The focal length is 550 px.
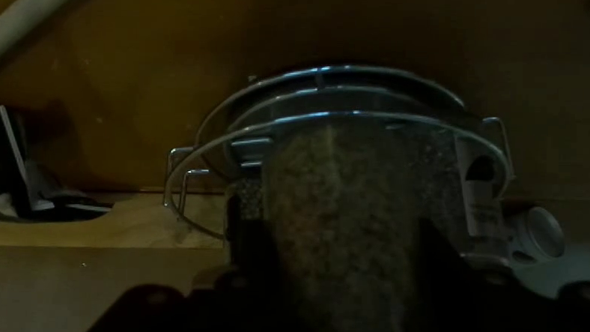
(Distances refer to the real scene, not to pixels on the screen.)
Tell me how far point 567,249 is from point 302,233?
16.73 inches

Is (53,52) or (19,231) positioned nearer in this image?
(53,52)

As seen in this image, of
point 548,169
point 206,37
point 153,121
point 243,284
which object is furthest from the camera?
point 548,169

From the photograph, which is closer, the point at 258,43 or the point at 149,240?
the point at 258,43

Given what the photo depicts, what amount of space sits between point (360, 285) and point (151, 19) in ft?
0.514

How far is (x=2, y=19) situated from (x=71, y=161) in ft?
0.467

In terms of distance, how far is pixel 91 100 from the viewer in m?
0.289

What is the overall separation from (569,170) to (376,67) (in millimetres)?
200

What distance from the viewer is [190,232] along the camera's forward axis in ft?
1.235

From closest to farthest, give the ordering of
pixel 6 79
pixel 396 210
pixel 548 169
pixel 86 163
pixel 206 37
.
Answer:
pixel 396 210 → pixel 206 37 → pixel 6 79 → pixel 86 163 → pixel 548 169

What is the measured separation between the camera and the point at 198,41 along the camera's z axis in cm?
25.2

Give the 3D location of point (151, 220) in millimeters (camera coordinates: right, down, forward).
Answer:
(-101, 38, 377)

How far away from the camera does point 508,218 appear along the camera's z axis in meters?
0.421

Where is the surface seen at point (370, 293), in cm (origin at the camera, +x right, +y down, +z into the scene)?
(1.9, 3.2, 13.9)

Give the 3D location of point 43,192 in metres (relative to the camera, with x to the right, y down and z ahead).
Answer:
(-0.147, 0.015, 0.307)

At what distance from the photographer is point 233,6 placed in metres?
0.232

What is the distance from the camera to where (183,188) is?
0.359 meters

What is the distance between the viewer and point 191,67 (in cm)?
26.8

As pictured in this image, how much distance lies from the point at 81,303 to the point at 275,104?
0.204 m

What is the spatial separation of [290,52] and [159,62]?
64 millimetres

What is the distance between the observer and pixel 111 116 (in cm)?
30.5

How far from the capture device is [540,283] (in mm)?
492

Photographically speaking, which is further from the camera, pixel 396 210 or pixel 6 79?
pixel 6 79
